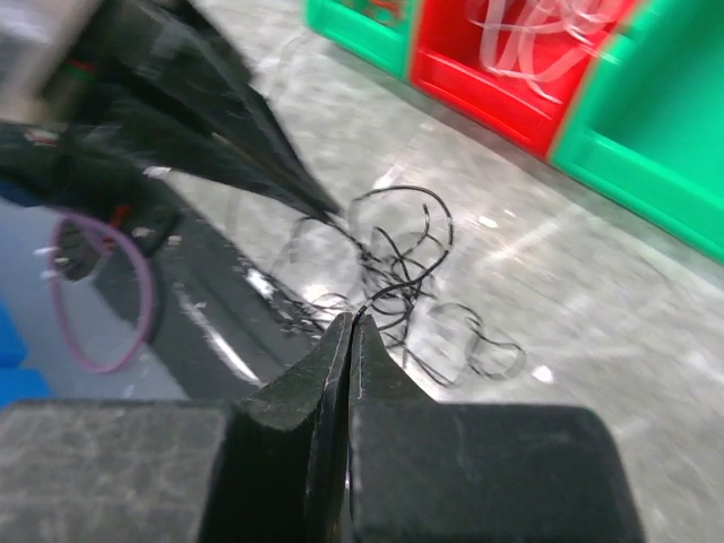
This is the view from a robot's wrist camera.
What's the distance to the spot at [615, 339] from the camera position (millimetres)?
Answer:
263 millimetres
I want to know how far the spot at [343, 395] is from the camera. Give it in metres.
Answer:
0.083 metres
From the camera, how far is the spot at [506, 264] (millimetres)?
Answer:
297 millimetres
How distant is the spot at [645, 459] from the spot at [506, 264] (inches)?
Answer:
5.4 inches
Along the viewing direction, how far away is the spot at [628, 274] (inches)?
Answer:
10.6 inches
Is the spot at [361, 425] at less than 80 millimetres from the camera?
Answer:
yes
